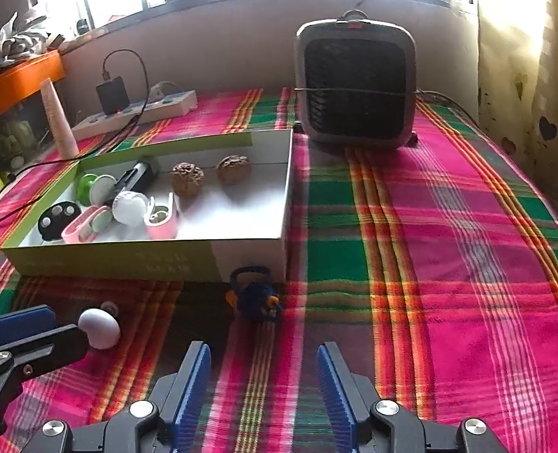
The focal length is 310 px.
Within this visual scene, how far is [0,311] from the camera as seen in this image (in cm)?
17.2

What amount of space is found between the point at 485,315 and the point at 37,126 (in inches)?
30.51

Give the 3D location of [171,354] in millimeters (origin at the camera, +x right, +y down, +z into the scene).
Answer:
(-56, 66, 143)

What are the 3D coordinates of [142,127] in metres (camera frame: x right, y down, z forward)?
(-0.215, -0.167, 0.445)

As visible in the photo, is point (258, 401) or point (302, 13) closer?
point (258, 401)

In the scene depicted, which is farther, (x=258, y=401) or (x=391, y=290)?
(x=391, y=290)

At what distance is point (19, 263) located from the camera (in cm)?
19.0

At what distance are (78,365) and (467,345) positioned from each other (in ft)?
0.718

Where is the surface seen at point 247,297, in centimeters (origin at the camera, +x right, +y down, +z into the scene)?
(-1.6, 3.5, 15.0)

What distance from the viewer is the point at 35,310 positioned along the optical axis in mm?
135

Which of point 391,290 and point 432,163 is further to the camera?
point 432,163

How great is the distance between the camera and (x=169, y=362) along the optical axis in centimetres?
13.9

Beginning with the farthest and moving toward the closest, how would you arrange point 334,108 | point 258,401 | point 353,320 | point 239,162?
point 334,108 > point 239,162 > point 353,320 > point 258,401

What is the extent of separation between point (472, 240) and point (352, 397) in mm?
169

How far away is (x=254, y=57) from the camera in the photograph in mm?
543

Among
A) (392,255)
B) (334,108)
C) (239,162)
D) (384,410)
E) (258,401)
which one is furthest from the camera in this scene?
(334,108)

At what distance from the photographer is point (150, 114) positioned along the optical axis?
0.453 meters

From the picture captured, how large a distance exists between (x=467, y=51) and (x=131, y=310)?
28.38 inches

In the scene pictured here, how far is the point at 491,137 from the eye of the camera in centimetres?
56.0

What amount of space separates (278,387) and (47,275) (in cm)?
20.5

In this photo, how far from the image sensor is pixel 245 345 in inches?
5.72

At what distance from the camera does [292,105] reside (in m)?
0.437

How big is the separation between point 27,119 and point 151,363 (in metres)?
0.638
